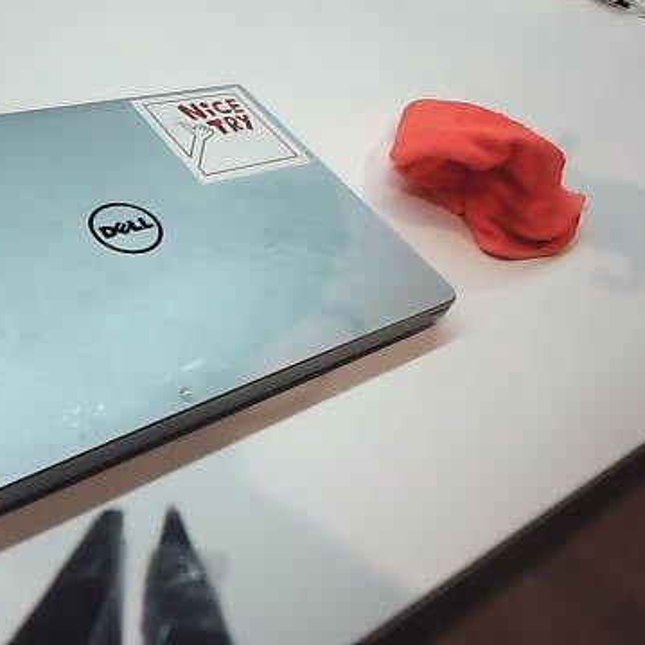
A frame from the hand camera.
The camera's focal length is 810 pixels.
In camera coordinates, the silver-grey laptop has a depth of 38 centimetres.
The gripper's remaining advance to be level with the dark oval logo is 32 centimetres.
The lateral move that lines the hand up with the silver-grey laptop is 6 centimetres left.
